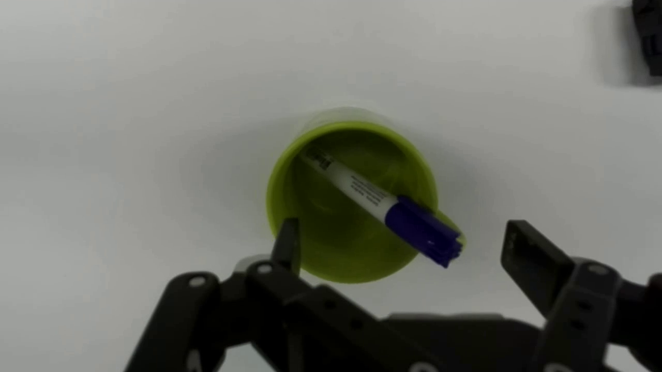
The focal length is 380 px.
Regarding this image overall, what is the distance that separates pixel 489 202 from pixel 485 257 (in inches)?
1.83

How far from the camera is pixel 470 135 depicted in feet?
0.89

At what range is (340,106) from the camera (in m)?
0.27

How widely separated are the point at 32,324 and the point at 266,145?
10.25 inches

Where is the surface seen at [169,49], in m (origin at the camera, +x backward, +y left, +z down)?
(-0.258, 0.111, -0.095)

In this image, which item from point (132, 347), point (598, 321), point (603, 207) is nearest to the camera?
point (598, 321)

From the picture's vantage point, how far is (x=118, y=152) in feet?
0.92

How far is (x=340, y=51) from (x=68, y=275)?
281 millimetres

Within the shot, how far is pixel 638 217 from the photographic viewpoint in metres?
0.29

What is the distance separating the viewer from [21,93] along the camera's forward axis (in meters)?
0.27

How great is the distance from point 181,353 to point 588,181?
0.30m

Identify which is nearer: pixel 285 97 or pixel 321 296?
pixel 321 296

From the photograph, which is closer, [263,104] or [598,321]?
[598,321]

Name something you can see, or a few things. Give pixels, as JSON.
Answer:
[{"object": "handle", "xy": [449, 222]}]

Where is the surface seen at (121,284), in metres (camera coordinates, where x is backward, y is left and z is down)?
(-0.313, 0.174, 0.080)

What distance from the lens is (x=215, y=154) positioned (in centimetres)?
27.9

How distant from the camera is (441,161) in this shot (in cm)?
27.8

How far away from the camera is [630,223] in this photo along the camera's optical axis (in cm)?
29.0
